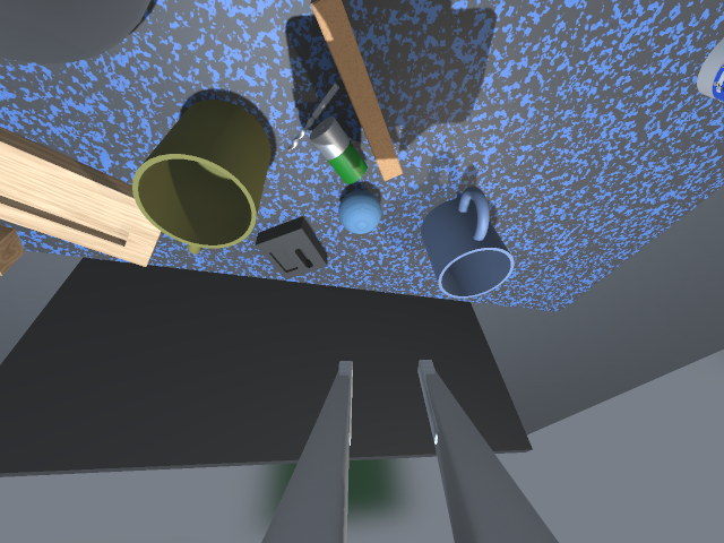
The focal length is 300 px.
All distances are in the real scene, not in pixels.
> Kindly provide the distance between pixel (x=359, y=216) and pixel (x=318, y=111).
0.09 m.
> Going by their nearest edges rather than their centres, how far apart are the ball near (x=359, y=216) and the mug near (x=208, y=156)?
0.07 m.
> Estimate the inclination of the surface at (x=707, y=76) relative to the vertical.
0°.
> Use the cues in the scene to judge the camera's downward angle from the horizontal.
42°.
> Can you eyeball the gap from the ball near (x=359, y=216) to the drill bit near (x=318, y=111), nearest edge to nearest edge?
0.06 m.
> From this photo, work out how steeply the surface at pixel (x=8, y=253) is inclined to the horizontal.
90°.
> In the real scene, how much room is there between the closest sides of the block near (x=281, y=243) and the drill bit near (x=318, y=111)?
0.07 m.
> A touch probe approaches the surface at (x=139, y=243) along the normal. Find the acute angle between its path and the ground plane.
90°.
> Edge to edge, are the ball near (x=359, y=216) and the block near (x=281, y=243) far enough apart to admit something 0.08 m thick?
No.
